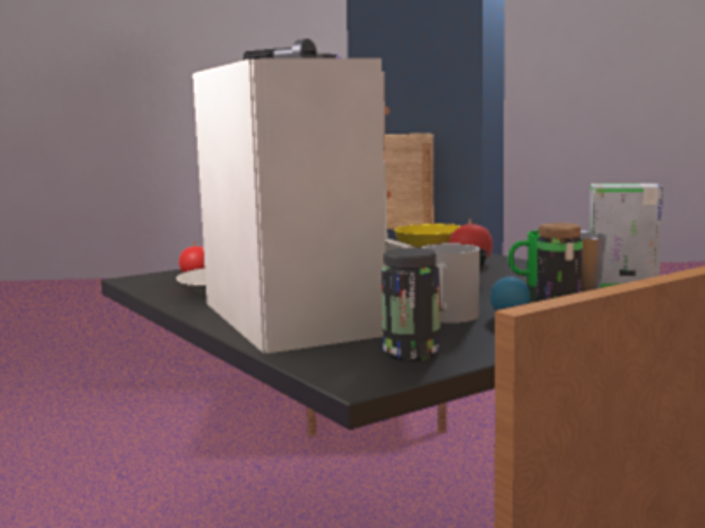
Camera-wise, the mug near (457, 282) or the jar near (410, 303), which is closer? jar
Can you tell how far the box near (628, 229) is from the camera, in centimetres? 126.0
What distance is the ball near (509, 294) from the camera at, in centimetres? 111.8
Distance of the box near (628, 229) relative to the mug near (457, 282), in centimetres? 32.8
